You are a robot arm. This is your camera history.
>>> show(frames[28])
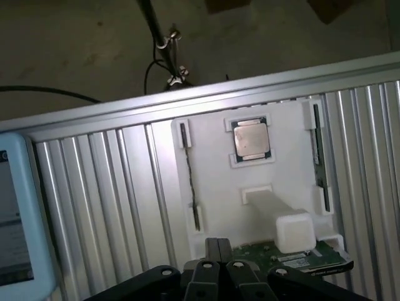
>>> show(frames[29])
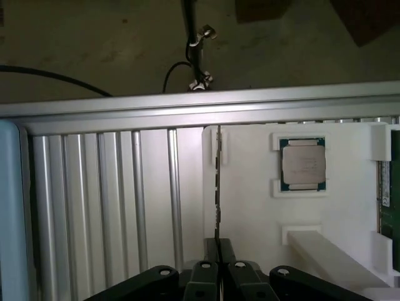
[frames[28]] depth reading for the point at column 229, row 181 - 13 inches
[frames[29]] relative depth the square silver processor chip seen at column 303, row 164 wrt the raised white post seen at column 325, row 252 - 2 inches
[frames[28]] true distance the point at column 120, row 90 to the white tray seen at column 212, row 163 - 39 inches
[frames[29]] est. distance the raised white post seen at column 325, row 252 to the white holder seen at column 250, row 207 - 3 inches
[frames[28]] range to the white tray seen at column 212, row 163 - 13 inches
